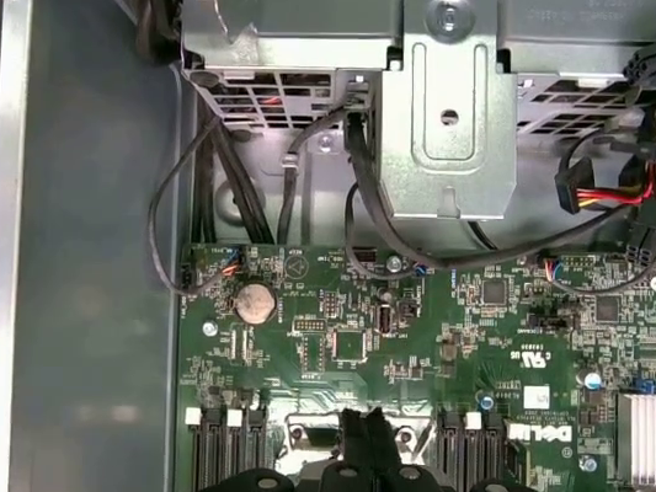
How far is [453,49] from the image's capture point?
0.172 m

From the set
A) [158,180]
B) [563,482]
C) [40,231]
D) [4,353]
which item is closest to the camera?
[4,353]

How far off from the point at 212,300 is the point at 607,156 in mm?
225

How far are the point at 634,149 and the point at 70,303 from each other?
0.203 metres

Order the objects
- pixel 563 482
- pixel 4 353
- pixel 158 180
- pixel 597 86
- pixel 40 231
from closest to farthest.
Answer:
1. pixel 4 353
2. pixel 40 231
3. pixel 597 86
4. pixel 158 180
5. pixel 563 482

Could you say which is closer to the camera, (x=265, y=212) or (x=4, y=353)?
(x=4, y=353)

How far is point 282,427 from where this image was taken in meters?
0.250

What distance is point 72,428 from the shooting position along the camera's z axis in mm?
148

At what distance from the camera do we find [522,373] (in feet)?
0.825

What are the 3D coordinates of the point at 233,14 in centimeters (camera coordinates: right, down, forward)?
(-2.6, -6.4, 13.2)

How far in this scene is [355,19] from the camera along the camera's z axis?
172mm

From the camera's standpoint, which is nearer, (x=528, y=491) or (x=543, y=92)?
(x=528, y=491)

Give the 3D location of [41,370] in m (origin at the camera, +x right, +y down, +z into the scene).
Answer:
(-0.077, 0.034, 0.128)

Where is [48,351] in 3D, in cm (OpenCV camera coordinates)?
(-7.7, 2.9, 13.3)

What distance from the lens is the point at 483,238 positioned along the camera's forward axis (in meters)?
0.255

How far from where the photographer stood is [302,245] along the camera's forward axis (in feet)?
0.827

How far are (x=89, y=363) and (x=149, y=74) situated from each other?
0.394 ft

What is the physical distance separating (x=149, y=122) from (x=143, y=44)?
1.39 inches

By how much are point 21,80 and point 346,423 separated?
124 mm

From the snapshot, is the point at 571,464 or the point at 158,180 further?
the point at 571,464

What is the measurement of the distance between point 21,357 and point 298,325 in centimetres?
14.9

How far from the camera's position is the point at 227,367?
0.251 metres

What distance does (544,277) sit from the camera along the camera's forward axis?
252 millimetres
